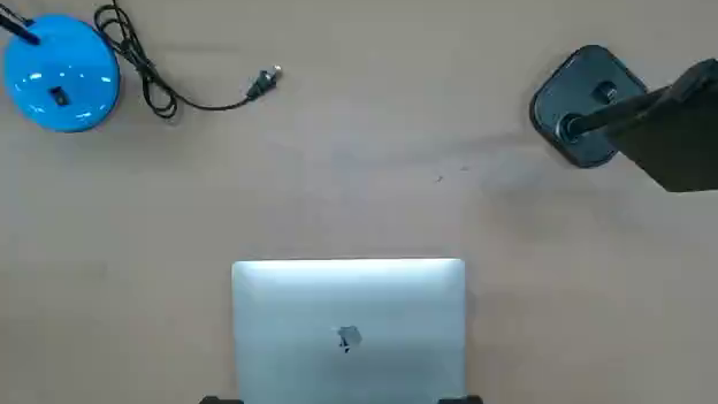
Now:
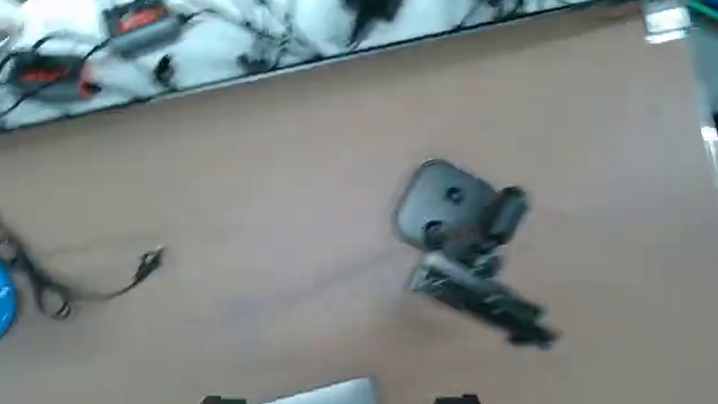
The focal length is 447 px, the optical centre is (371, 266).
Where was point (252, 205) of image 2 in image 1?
[387, 48]
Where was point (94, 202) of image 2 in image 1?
[220, 1]
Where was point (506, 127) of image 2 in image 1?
[682, 29]
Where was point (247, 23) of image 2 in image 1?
out of view
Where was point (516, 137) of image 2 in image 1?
[688, 44]
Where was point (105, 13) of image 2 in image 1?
out of view
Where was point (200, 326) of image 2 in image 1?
[302, 164]
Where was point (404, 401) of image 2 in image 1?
[488, 293]
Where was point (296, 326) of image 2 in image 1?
[400, 189]
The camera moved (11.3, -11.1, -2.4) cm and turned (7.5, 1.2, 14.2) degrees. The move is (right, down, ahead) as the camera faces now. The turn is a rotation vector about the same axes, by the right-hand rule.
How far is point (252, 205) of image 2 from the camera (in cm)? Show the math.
Match in image 1: (387, 48)
Lens distortion: small
With the camera's turn undone = (387, 48) rotated by (-7.5, -1.2, -14.2) degrees = (333, 119)
Disparity in y = 119 - 205 = -86 px
Pixels from centre = 119 - 266 = -147 px
Depth = (focal length · move down - pixels from centre · move ahead) / disparity = (447 · (-11.1) - (-147) · (-2.4)) / (-86) = (-4961.7 - 352.8) / (-86) = -5314.5 / (-86) = 61.8 cm
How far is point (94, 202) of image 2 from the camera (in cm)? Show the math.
Match in image 1: (220, 1)
Lens distortion: small
With the camera's turn undone = (220, 1) rotated by (-7.5, -1.2, -14.2) degrees = (168, 115)
Disparity in y = 115 - 202 = -87 px
Pixels from centre = 115 - 266 = -151 px
Depth = (focal length · move down - pixels from centre · move ahead) / disparity = (447 · (-11.1) - (-151) · (-2.4)) / (-87) = (-4961.7 - 362.4) / (-87) = -5324.1 / (-87) = 61.2 cm
